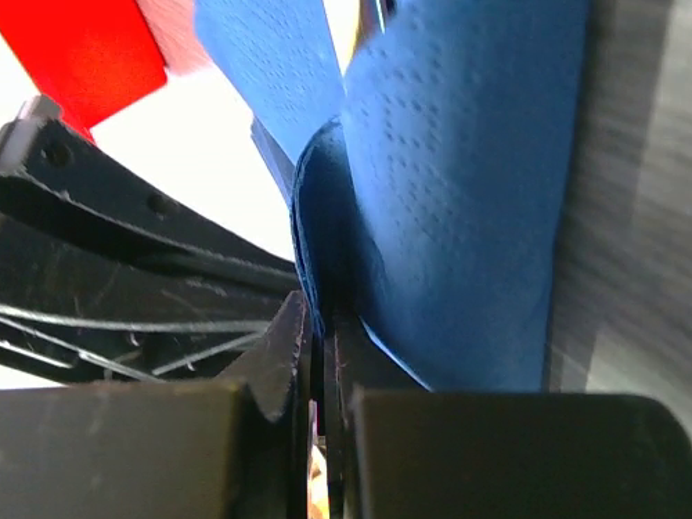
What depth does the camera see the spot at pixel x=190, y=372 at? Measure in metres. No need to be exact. About 0.20 metres.
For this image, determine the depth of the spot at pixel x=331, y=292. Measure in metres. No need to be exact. I'd estimate 0.13 metres.
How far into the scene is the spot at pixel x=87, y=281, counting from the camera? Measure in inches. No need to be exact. The depth is 6 inches.
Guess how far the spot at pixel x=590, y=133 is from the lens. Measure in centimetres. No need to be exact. Estimated at 6 centimetres.
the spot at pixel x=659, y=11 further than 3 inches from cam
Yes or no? no
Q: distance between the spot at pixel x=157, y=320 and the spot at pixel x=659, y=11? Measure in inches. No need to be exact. The distance is about 6 inches.
